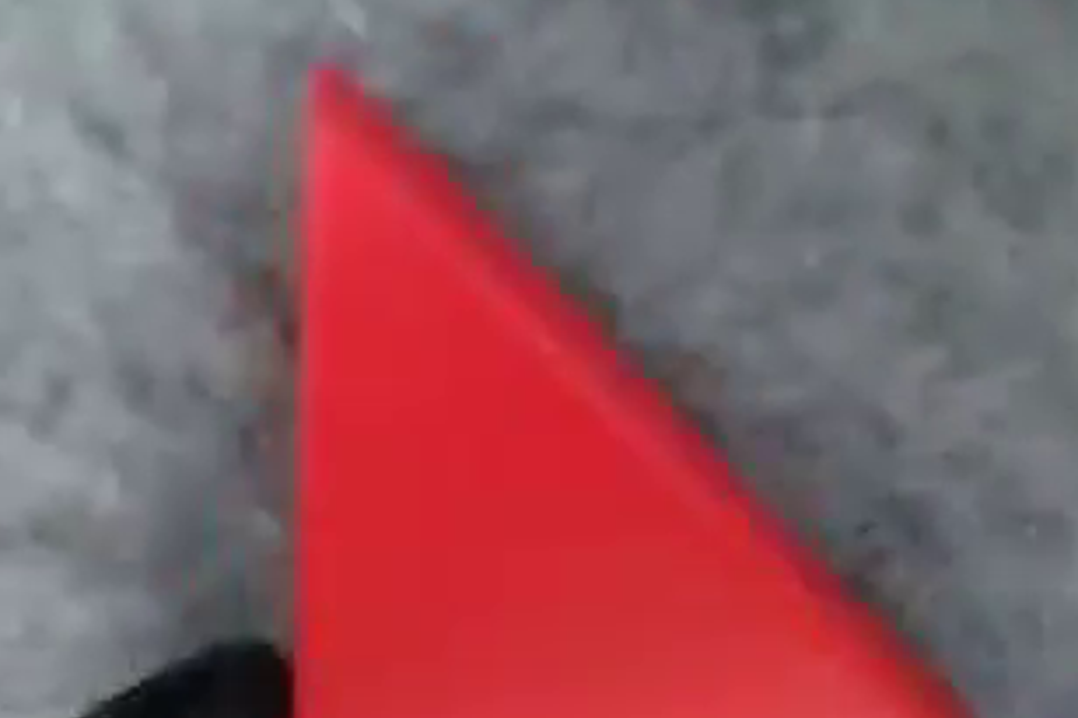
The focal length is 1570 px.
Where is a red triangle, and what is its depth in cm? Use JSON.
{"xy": [565, 684], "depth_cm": 11.0}
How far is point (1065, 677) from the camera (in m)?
0.12
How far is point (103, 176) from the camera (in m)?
0.10
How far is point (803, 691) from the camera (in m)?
0.11
